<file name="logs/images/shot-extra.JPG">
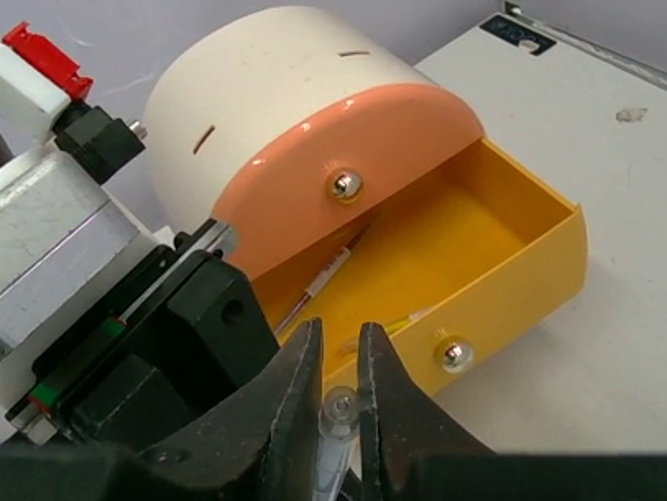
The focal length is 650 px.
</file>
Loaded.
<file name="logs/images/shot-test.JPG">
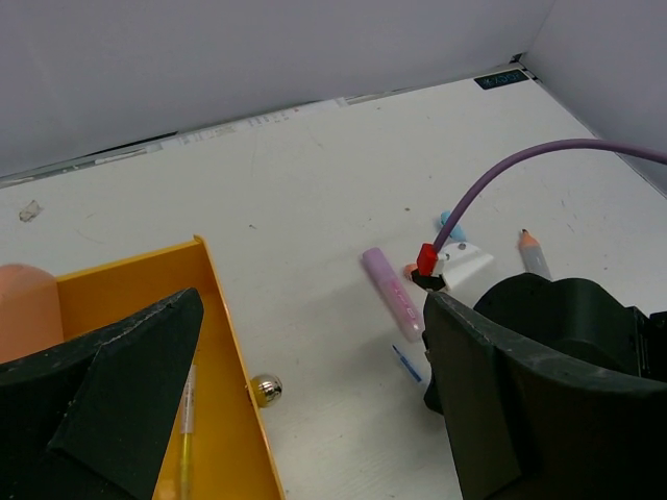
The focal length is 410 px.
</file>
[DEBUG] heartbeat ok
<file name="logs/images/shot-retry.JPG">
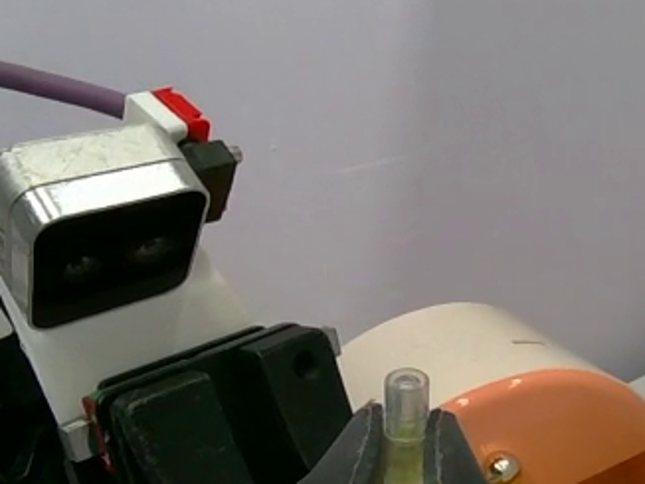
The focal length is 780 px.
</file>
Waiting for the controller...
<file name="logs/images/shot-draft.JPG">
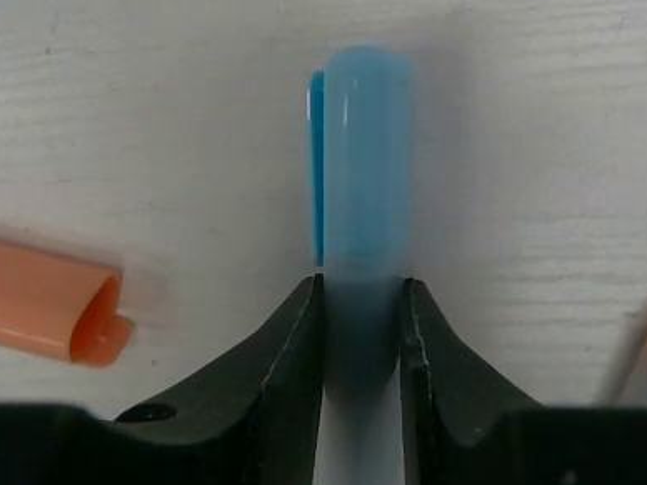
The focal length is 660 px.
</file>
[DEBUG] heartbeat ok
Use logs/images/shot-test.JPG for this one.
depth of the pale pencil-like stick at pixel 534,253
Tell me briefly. Approximately 20.3 in.
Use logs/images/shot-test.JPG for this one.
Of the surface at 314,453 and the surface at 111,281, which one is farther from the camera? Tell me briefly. The surface at 314,453 is further.
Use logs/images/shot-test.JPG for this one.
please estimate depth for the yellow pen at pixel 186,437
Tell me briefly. Estimated at 11.4 in.
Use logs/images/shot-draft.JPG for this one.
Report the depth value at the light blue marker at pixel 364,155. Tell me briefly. It's 5.1 in away.
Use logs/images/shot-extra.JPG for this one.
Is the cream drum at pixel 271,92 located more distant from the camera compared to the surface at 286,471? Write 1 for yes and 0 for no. 1
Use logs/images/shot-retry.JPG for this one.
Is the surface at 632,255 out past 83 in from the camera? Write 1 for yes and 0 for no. 0
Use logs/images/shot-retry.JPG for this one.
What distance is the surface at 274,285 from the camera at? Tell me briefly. Roughly 30.0 in.
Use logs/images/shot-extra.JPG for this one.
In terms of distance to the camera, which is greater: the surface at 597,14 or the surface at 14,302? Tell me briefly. The surface at 597,14 sits farther back.
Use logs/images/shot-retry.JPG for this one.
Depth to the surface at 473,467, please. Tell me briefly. 4.2 in, roughly.
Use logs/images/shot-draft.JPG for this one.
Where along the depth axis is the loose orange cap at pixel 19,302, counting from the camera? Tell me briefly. Close to 5.9 in.
